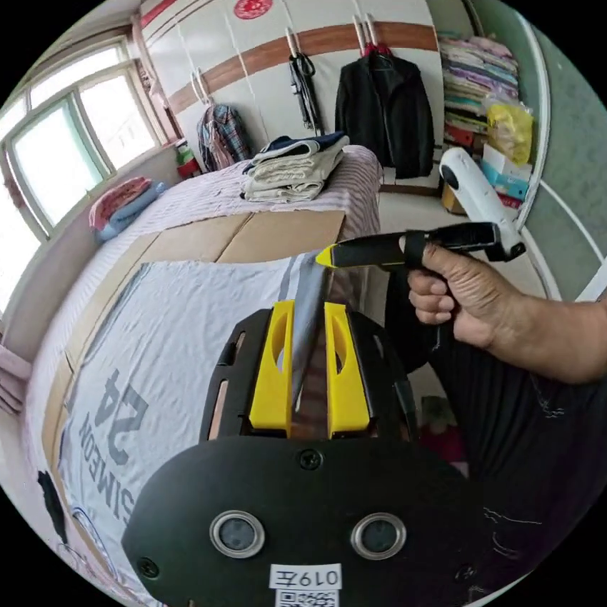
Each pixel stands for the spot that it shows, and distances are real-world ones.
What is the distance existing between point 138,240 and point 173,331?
1010 mm

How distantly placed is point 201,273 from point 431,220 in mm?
1971

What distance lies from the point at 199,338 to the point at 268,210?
1.590 feet

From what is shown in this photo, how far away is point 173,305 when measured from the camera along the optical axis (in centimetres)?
47.6

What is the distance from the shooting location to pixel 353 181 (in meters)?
0.712

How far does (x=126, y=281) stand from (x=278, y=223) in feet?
2.428

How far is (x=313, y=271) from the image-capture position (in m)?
0.418

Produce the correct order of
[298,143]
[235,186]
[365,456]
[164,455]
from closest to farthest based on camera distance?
[365,456] → [164,455] → [298,143] → [235,186]

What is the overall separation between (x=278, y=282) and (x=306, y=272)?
6.4cm

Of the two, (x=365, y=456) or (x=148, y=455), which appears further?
(x=148, y=455)

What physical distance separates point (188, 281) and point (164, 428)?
0.389 metres

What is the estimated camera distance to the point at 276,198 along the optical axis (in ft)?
2.351

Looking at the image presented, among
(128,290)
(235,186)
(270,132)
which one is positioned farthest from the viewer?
(270,132)

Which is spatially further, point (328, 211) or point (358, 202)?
point (358, 202)

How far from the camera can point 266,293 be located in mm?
415

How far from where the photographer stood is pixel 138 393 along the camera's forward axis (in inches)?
13.57

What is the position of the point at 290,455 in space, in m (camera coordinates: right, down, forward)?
(-0.004, 0.043, 0.048)

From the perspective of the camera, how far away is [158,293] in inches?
20.98

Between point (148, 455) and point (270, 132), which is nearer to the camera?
point (148, 455)

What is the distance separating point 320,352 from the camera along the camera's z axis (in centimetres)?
33.9

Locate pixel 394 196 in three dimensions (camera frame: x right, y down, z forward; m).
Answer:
(1.010, -1.190, 1.914)

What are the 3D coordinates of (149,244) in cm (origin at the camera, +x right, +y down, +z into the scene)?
(-79.2, -30.4, 83.0)

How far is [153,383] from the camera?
35.1 centimetres
